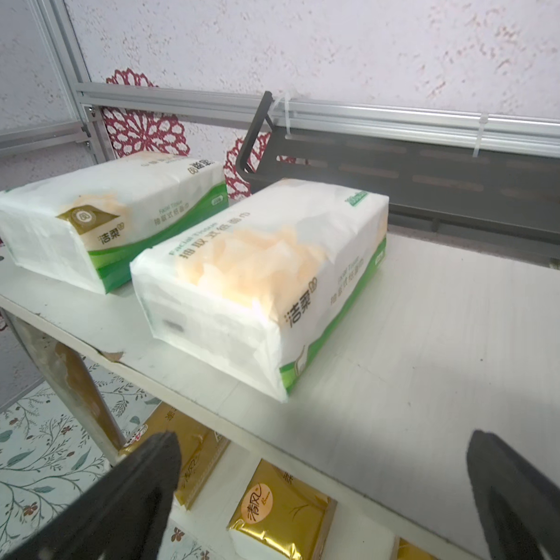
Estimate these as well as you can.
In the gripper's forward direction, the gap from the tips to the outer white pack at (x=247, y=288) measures 49 millimeters.
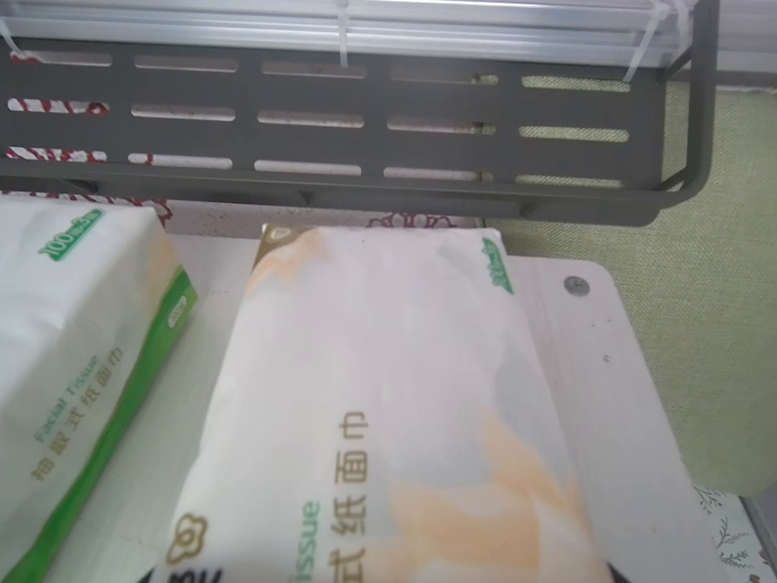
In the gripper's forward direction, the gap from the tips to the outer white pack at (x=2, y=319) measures 37 millimeters.
